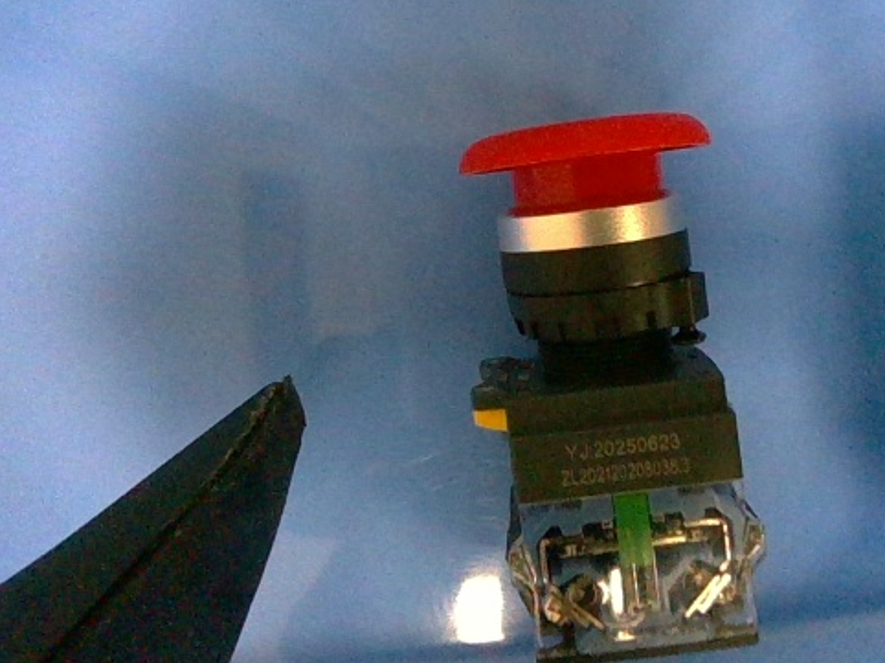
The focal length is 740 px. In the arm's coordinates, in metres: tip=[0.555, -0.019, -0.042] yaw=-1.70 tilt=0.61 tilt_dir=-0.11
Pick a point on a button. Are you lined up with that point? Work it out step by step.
Button: at (603, 388)
Spot straight below the gripper: (584, 389)
Gap right in the picture ≈ 0.002 m
Gap up in the picture ≈ 0.000 m
Picture right, in the arm's axes = (cos(yaw), sin(yaw)) = (cos(-1.70), sin(-1.70)) = (-0.129, -0.992)
Picture up, in the arm's axes = (-sin(yaw), cos(yaw)) = (0.992, -0.129)
Move = gap right * picture right + gap up * picture up = 0.002 * (-0.129, -0.992) + 0.000 * (0.992, -0.129) = (0.000, -0.002) m
Goal = tip + move = (0.555, -0.019) + (0.000, -0.002) = (0.555, -0.021) m
Distance to move = sqrt(0.000^2 + (-0.002)^2) = 0.002 m
Lined up (within 0.02 m)? 0.002 < 0.02, so yes
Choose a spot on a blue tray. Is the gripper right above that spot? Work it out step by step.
Blue tray: at (210, 153)
Spot straight below the gripper: (584, 389)
Gap right in the picture ≈ -0.068 m
Gap up in the picture ≈ 0.039 m
Picture right, in the arm's axes = (cos(yaw), sin(yaw)) = (cos(-1.70), sin(-1.70)) = (-0.129, -0.992)
Picture up, in the arm's axes = (-sin(yaw), cos(yaw)) = (0.992, -0.129)
Move = gap right * picture right + gap up * picture up = -0.068 * (-0.129, -0.992) + 0.039 * (0.992, -0.129) = (0.047, 0.062) m
Goal = tip + move = (0.555, -0.019) + (0.047, 0.062) = (0.602, 0.043) m
Distance to move = sqrt(0.047^2 + 0.062^2) = 0.078 m
Lined up (within 0.02 m)? 0.078 >= 0.02, so no
